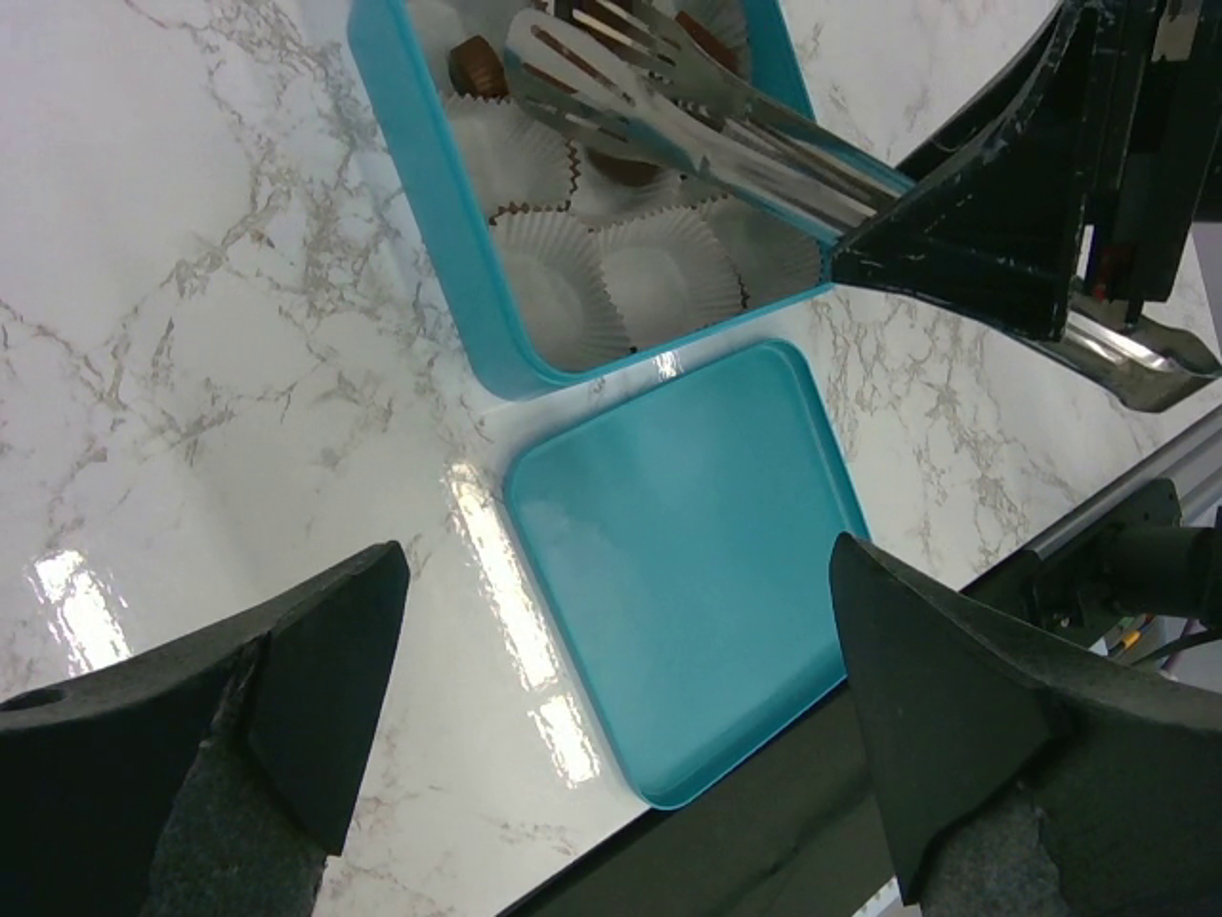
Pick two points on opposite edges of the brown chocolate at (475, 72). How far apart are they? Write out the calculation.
Real size ≈ 2.5 cm
Opposite edges: (467, 41), (483, 98)
Size in the image = √((483 - 467)² + (98 - 41)²) = 59 px
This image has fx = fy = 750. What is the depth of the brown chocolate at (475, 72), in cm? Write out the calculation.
Distance = focal length · real size / size in the image = 750 · 2.5 / 59 = 31.8 cm
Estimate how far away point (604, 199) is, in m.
0.356
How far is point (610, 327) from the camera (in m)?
0.329
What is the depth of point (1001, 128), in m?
0.192
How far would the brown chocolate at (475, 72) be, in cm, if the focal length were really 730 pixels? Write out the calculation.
Distance = focal length · real size / size in the image = 730 · 2.5 / 59 = 30.9 cm
